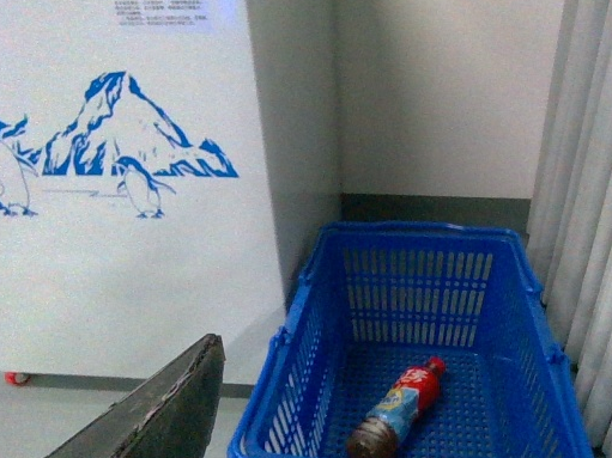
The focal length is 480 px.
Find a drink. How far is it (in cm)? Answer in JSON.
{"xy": [374, 443], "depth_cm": 65.0}
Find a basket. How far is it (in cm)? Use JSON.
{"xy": [393, 294], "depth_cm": 82.9}
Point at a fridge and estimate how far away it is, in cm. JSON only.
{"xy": [167, 163], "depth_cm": 53.6}
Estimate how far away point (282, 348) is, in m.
0.56
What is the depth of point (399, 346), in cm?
86.1
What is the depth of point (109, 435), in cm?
7.0
